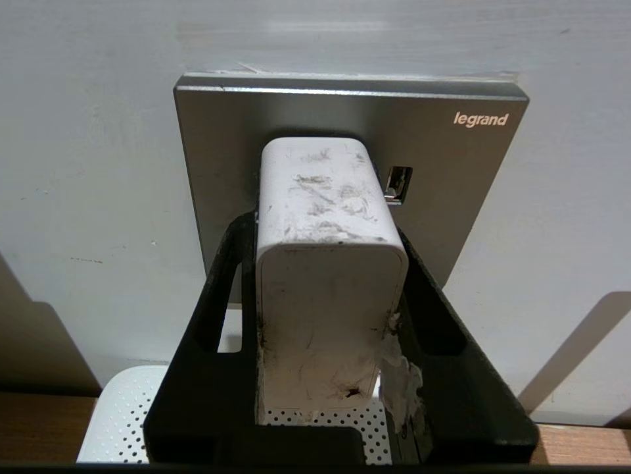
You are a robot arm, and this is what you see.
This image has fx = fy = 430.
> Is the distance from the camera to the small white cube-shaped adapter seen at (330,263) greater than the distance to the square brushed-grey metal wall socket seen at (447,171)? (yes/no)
No
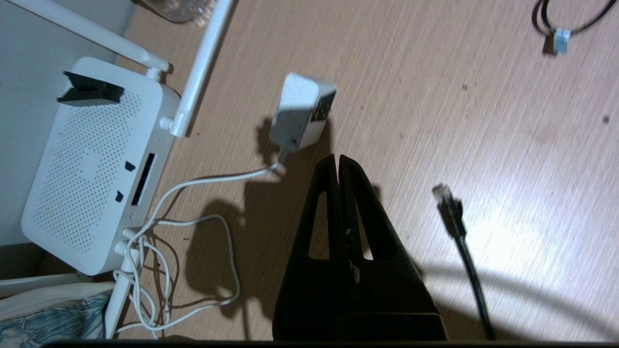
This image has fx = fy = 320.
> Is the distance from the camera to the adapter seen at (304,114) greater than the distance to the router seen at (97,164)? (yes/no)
No
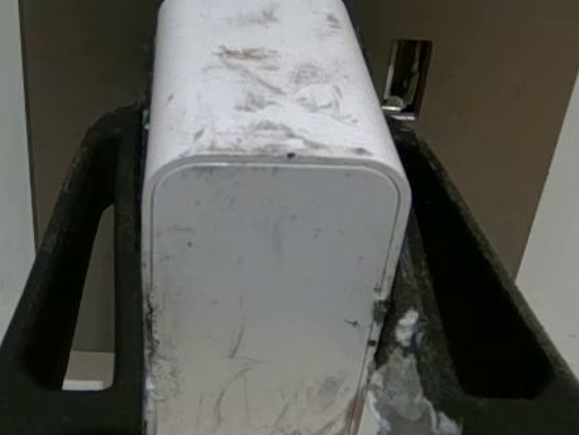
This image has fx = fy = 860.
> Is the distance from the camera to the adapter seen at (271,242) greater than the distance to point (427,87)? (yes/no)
No
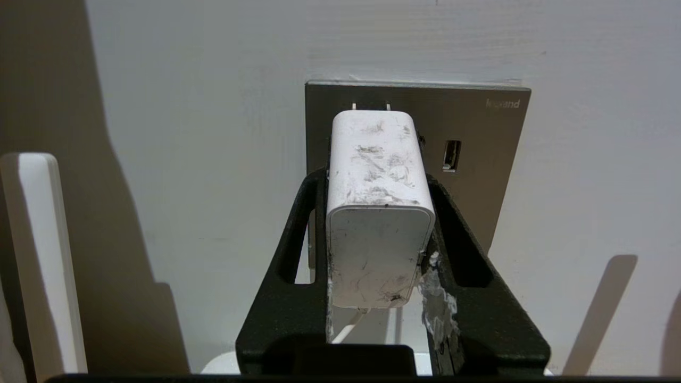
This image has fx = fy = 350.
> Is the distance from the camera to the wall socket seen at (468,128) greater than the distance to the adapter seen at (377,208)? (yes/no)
Yes
